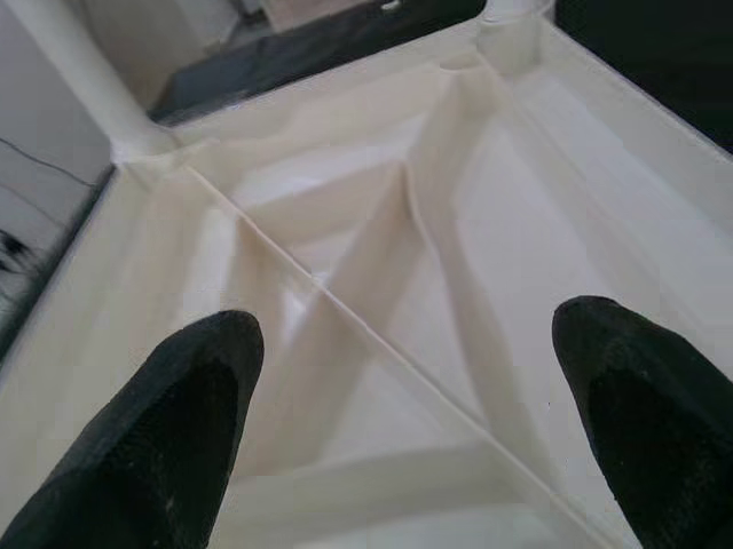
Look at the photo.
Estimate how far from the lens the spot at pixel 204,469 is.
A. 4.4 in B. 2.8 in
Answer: B
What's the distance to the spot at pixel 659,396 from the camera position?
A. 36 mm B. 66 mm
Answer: B
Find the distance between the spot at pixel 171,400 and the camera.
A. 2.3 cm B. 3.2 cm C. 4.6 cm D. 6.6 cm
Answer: D
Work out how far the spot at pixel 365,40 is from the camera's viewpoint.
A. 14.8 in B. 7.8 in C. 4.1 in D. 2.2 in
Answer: A
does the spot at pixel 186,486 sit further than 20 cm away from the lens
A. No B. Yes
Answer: A
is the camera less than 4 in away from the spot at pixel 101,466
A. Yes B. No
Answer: A
